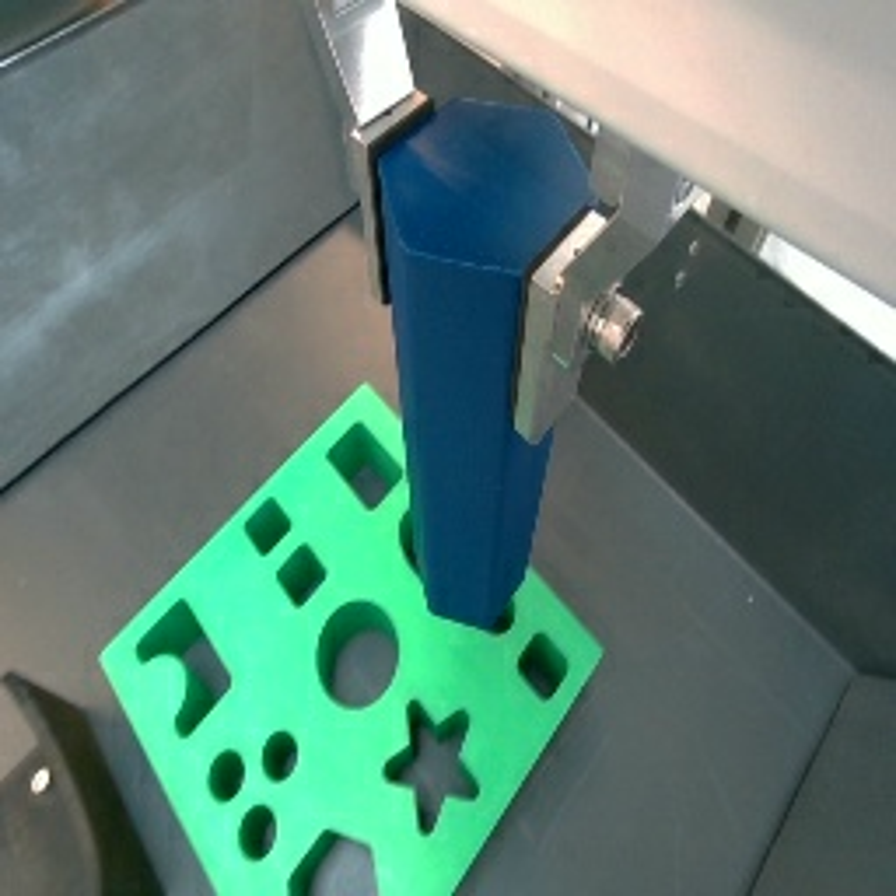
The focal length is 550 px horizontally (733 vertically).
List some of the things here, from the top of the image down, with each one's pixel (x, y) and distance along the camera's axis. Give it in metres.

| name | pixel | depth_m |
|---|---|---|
| green shape sorter board | [292, 691] | 0.338 |
| black plastic part | [64, 827] | 0.347 |

